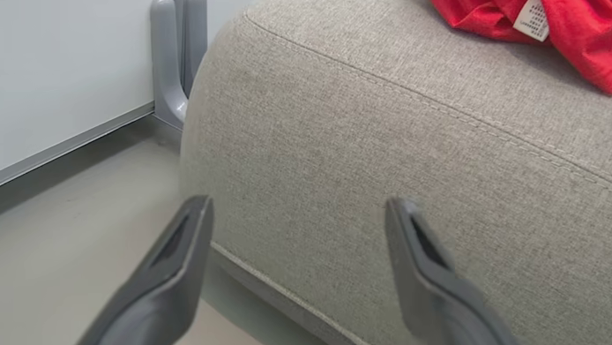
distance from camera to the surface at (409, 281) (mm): 91
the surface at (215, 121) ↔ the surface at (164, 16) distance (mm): 308
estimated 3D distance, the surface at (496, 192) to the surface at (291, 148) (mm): 141
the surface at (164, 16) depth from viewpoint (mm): 586
